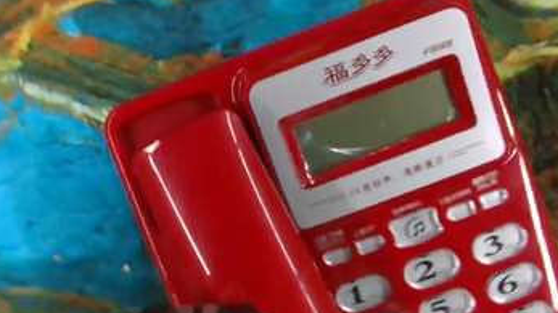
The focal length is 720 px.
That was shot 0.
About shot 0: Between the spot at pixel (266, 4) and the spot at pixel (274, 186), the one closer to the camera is the spot at pixel (274, 186).
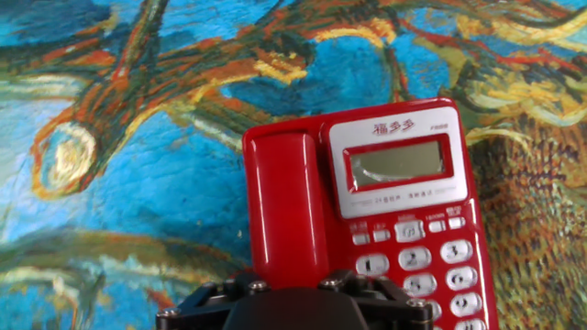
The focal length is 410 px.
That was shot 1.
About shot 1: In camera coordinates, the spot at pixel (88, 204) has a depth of 0.345 m.
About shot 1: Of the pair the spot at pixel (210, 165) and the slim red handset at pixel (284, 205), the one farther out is the spot at pixel (210, 165).
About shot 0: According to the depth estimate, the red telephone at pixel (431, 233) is 0.315 m from the camera.
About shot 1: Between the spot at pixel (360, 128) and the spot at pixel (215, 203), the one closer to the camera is the spot at pixel (360, 128).
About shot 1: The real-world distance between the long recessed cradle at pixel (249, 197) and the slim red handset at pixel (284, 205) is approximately 0.027 m.
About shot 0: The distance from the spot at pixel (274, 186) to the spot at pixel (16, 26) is 0.163 m.
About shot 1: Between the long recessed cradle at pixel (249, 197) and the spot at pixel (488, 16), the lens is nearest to the long recessed cradle at pixel (249, 197).
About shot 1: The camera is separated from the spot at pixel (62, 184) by 0.348 m.
